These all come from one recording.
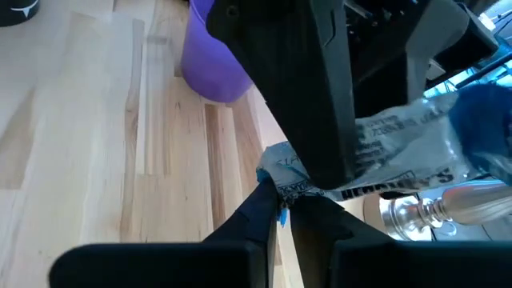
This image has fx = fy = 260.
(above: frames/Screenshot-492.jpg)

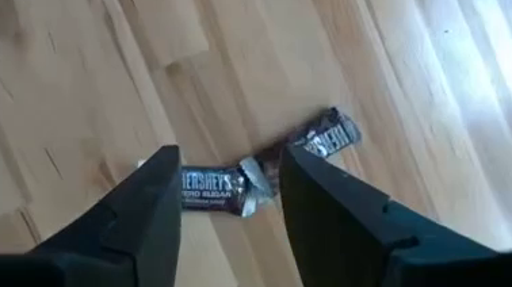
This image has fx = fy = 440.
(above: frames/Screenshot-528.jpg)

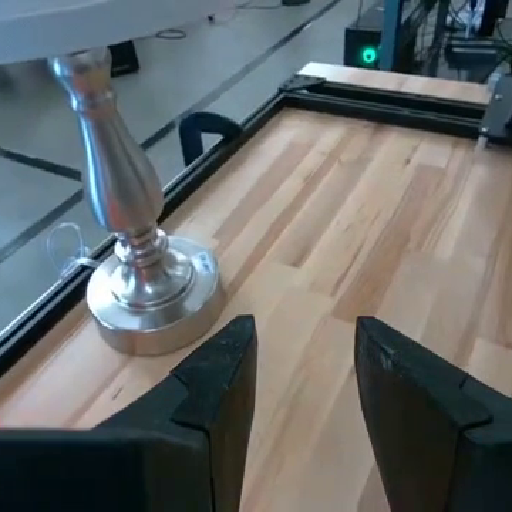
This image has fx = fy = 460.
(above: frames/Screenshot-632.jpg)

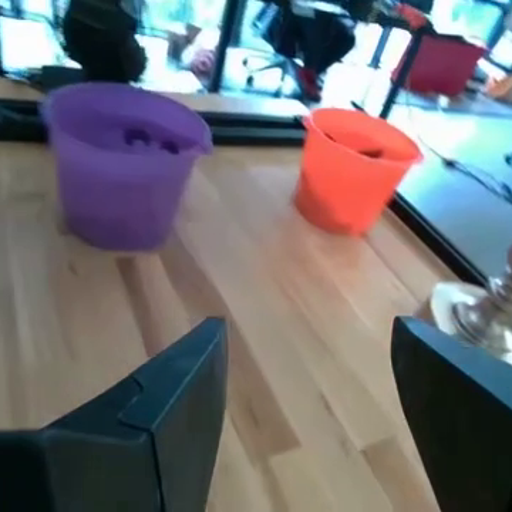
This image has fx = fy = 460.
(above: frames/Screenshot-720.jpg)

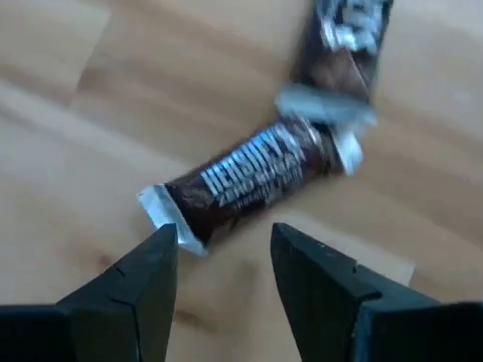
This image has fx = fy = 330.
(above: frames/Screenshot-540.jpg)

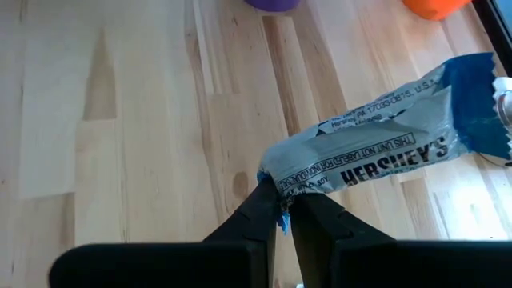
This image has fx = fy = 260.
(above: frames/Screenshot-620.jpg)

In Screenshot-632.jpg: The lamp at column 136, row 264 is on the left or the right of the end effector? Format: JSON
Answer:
{"value": "left"}
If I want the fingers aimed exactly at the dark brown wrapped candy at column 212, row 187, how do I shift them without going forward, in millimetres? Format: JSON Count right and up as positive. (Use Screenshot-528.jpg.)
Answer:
{"right_mm": -2, "up_mm": -92}
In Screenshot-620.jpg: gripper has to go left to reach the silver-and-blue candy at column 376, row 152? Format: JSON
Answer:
{"value": false}
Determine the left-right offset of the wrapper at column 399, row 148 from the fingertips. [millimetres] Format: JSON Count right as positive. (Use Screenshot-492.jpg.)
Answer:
{"right_mm": 34}
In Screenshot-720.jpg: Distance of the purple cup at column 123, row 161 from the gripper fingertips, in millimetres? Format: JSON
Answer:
{"value_mm": 322}
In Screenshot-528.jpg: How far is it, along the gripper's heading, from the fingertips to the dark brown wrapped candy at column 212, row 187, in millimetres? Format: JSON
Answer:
{"value_mm": 131}
